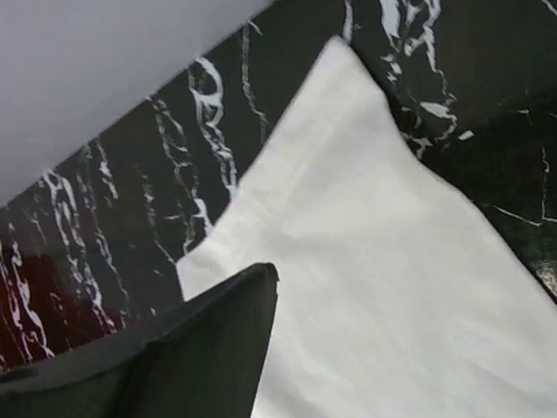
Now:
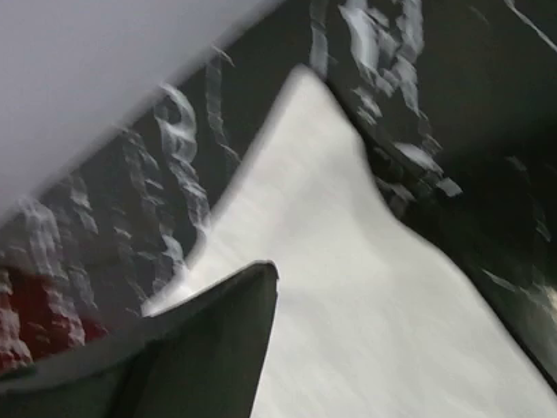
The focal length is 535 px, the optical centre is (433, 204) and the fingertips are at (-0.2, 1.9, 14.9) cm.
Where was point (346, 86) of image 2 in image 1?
[372, 50]
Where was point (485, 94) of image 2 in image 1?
[497, 55]
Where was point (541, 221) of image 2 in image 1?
[548, 162]
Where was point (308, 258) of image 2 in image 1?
[335, 205]
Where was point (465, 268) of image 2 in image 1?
[480, 206]
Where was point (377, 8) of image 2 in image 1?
out of view
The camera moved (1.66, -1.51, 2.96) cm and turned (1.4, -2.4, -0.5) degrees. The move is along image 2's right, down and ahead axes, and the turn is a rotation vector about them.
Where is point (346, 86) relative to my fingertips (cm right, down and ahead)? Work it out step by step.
Match in image 1: (372, 50)
Lens distortion: small
With the camera's turn undone = (372, 50) rotated by (-1.4, 2.4, 0.5) degrees = (396, 64)
Disparity in x = 396 - 346 = 50 px
Pixels from centre = 396 - 433 = -37 px
Depth = (focal length · move right - pixels from centre · move ahead) / disparity = (535 · 1.66 - (-37) · 2.96) / 50 = (888.1 - (-109.52)) / 50 = 997.62 / 50 = 20.0 cm
Right of the camera = (x - centre x) · depth / focal length = (346 - 433) · 20.0 / 535 = -3.3 cm
Down from the camera = (y - centre y) · depth / focal length = (86 - 204) · 20.0 / 535 = -4.4 cm
From the fingertips = (right, down, depth) - fingertips = (-3.3, -4.4, 20.0) - (-0.2, 1.9, 14.9) = (-3.1, -6.3, 5.1) cm
Would the fingertips close on that exact spot? no
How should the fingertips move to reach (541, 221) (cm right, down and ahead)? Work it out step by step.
Match in image 1: (548, 162)
Lens distortion: small
With the camera's turn undone = (548, 162) rotated by (-1.4, 2.4, 0.5) degrees = (572, 176)
Disparity in y = 176 - 221 = -45 px
Pixels from centre = 176 - 204 = -28 px
Depth = (focal length · move down - pixels from centre · move ahead) / disparity = (535 · (-1.51) - (-28) · 2.96) / (-45) = (-807.85 - (-82.88)) / (-45) = -724.97 / (-45) = 16.1 cm
Right of the camera = (x - centre x) · depth / focal length = (541 - 433) · 16.1 / 535 = 3.3 cm
Down from the camera = (y - centre y) · depth / focal length = (221 - 204) · 16.1 / 535 = 0.5 cm
From the fingertips = (right, down, depth) - fingertips = (3.3, 0.5, 16.1) - (-0.2, 1.9, 14.9) = (3.5, -1.4, 1.2) cm
Would the fingertips close on that exact spot? no
